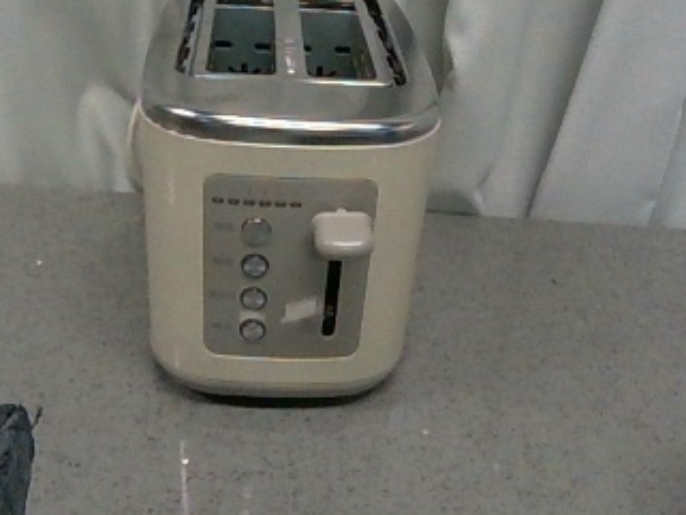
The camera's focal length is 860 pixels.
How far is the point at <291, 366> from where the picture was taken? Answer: roughly 469 mm
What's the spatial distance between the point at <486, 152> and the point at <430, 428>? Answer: roughly 263 mm
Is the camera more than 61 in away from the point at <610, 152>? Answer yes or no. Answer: no
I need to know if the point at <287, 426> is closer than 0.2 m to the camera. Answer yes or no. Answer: no
